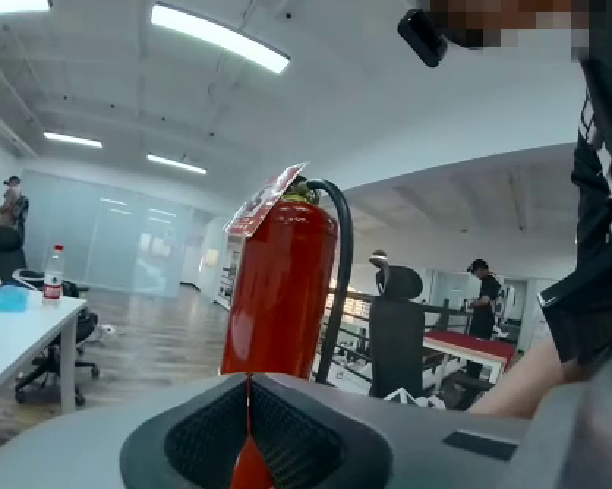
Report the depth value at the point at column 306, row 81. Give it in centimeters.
Maybe 287.9 centimeters.
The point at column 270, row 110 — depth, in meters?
That's 3.545 meters.
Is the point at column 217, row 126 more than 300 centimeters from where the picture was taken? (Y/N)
Y
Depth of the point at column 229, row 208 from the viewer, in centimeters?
Somewhere near 565.8 centimeters.
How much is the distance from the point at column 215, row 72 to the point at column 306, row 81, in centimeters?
128.5 centimeters
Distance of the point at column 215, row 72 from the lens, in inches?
It's about 101.6 inches away.
